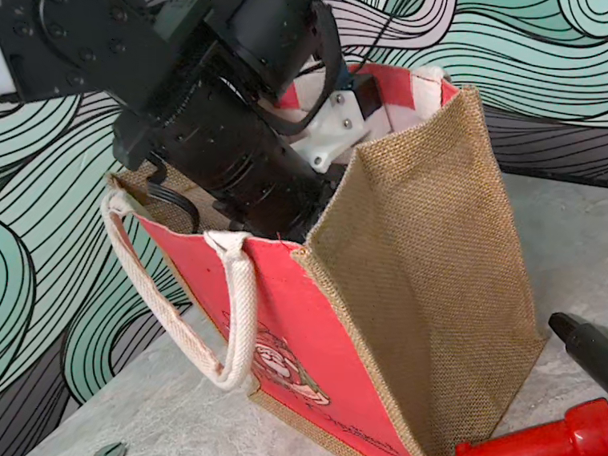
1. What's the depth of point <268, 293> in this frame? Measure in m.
0.332 m.
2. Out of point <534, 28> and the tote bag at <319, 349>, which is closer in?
The tote bag at <319, 349>.
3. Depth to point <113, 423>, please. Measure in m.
0.645 m.
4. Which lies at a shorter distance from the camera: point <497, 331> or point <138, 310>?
Point <497, 331>.
